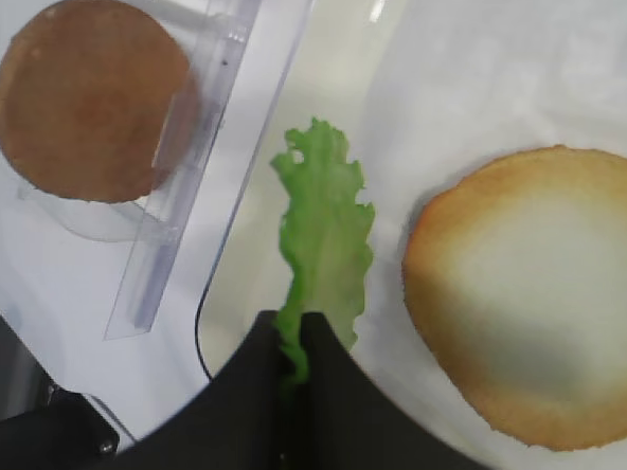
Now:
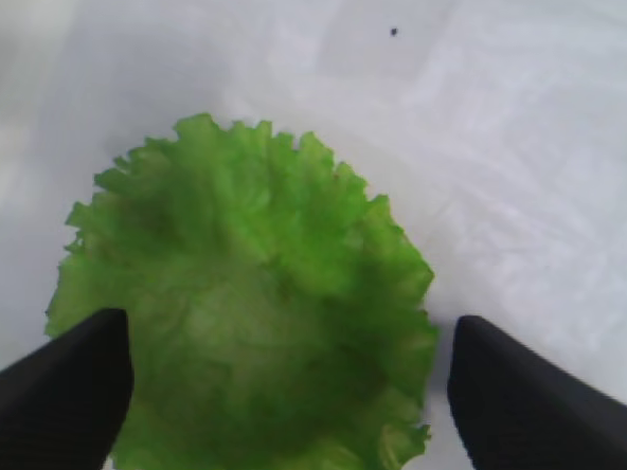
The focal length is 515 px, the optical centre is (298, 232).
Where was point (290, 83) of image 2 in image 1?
[583, 88]
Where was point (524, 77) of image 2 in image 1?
out of view
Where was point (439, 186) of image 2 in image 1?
out of view
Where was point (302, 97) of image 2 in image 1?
[596, 100]
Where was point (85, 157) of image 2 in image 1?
[387, 175]
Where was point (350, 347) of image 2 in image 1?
out of view
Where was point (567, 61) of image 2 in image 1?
out of view
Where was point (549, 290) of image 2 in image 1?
out of view
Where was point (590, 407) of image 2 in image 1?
on the gripper
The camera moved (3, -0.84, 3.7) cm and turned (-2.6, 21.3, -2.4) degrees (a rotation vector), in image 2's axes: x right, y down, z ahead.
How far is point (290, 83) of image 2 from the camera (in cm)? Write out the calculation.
In image 1: (583, 88)
Lens distortion: small
Without the rotation = (583, 88) rotated by (2.6, -21.3, 2.4) degrees = (375, 88)
Parallax in x = 375 − 290 = 85 px
Pixels from centre = 375 − 298 = 77 px
Depth = (focal length × move right − pixels from centre × move ahead) ÷ parallax = (515 × 3 − 77 × 3.7) ÷ 85 = (1545 − 284.9) ÷ 85 = 1260.1 ÷ 85 = 14.8 cm
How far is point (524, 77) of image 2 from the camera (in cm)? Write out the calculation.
In image 1: out of view, so can't triangulate
Estimated depth ≈ 14.0 cm
